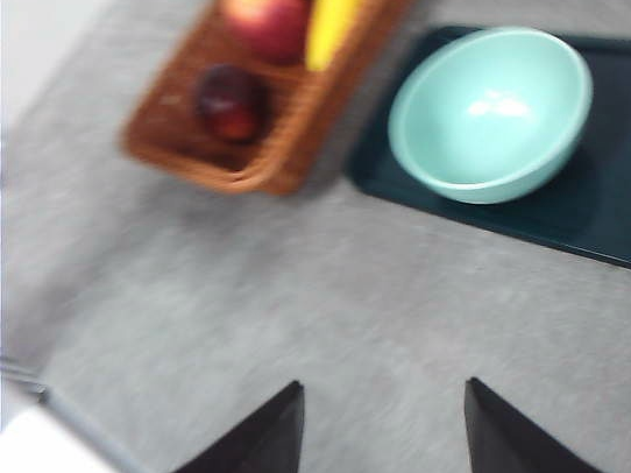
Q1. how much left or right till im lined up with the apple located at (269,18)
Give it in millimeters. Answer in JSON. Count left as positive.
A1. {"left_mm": 96}

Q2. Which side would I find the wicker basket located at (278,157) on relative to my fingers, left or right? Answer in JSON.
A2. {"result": "left"}

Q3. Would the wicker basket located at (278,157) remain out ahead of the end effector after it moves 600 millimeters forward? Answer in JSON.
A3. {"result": false}

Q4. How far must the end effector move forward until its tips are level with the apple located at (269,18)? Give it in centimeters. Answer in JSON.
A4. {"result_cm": 39.4}

